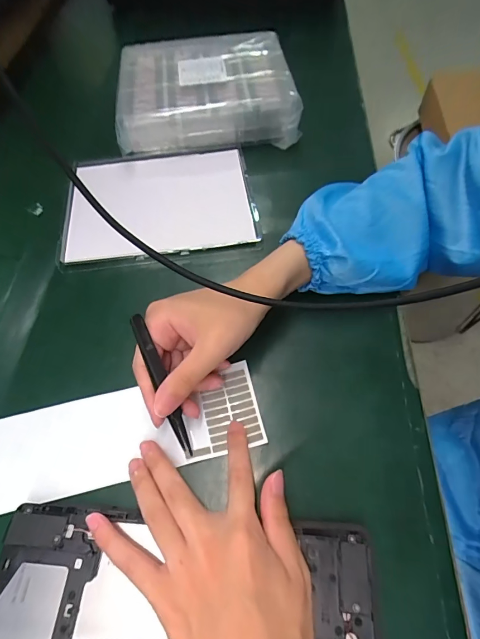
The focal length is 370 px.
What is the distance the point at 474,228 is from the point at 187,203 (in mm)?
313

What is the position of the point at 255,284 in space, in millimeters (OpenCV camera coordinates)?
(12, -28, 285)

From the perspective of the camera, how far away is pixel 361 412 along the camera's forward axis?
0.978ft

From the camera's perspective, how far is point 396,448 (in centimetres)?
28.3

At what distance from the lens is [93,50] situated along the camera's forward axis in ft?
2.506

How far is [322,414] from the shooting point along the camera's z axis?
29.9cm

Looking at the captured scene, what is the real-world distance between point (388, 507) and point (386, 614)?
0.062 meters

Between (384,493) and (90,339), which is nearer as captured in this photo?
(384,493)

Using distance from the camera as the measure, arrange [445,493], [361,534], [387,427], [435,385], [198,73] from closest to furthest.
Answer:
[361,534]
[387,427]
[445,493]
[198,73]
[435,385]

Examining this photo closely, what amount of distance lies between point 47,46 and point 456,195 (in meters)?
0.898

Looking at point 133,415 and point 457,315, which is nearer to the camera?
point 133,415

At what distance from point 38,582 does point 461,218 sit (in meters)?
0.431

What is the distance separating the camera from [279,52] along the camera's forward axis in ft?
1.585

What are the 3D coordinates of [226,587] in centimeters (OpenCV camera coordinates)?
(-0.7, 14.6, 19.9)

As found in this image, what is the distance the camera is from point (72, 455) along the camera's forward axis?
287mm

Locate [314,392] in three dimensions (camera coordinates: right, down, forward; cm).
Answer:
(6.3, 6.2, 31.0)

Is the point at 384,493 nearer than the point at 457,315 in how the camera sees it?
Yes

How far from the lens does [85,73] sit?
81.9 cm

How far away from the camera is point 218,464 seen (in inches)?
11.05

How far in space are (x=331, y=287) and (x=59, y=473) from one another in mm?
274

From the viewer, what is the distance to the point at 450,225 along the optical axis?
334 mm

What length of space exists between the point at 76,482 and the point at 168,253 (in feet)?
0.729

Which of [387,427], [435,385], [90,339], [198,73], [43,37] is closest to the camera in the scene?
[387,427]
